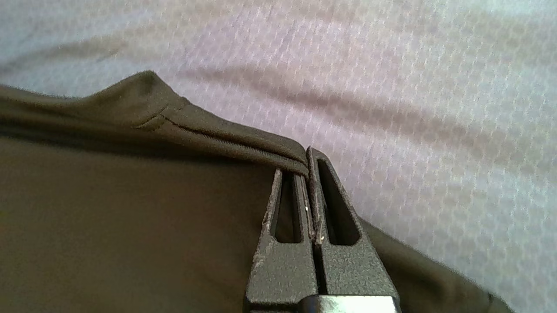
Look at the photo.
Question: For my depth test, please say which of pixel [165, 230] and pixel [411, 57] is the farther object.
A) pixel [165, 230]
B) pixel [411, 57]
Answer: B

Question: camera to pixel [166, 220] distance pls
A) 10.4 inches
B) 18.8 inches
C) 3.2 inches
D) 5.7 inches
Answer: D

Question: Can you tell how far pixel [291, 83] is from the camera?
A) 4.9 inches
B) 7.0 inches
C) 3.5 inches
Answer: B

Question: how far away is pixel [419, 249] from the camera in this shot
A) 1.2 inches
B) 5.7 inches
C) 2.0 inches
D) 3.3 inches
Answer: B

